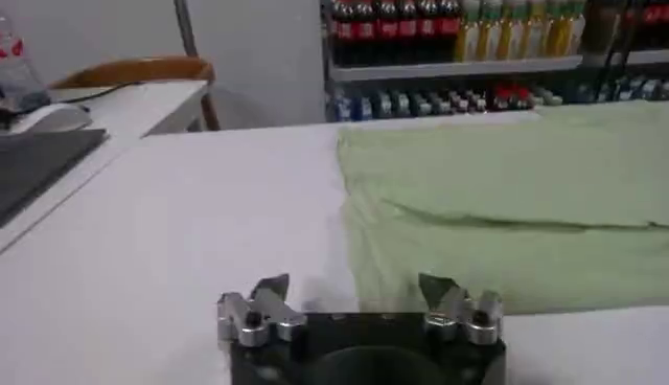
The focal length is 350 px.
How far back from the lens is the surface at (222, 238)? -> Close to 307 millimetres.
Determine whether the surface at (626, 151) is located at a distance greater than 1000 millimetres from the camera. Answer yes or no. -> No
how far away is the surface at (75, 282) from the camera in this shot -> Approximately 266 millimetres.
